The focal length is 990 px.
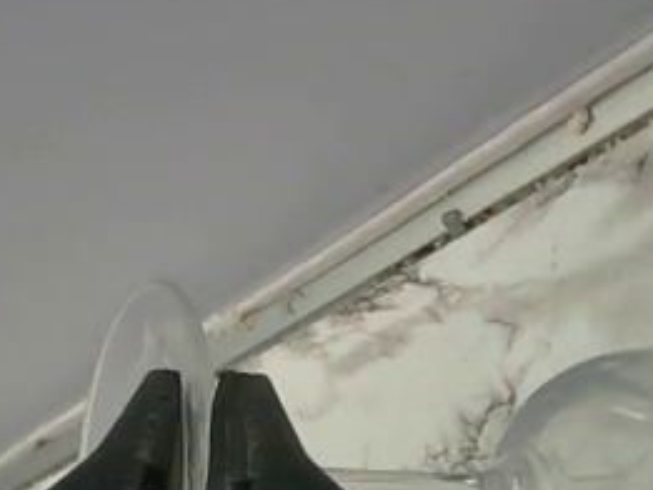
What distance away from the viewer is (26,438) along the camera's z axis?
0.77 meters

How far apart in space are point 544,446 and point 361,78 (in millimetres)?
162

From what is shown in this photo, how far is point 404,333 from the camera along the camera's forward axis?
463mm

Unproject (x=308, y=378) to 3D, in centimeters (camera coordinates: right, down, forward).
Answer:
(-1.0, 6.9, 51.1)

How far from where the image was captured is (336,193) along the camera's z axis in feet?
1.57

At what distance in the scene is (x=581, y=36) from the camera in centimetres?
39.1

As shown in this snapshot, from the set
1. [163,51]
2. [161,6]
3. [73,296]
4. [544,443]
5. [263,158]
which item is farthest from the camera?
[73,296]

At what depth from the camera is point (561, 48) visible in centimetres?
39.6

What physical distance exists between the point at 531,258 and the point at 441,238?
5.4 cm

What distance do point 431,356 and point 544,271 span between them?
0.07m

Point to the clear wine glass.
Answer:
[133, 358]

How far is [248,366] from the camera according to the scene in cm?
55.6

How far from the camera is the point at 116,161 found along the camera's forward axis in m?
0.42

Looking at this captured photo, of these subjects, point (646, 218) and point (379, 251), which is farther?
point (379, 251)

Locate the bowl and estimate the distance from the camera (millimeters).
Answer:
[649, 451], 358 millimeters

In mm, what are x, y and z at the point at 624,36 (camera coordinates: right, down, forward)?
(115, -81, 394)

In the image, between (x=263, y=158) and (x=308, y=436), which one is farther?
(x=308, y=436)

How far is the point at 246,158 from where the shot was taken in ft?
1.42

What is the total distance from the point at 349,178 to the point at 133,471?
374 millimetres
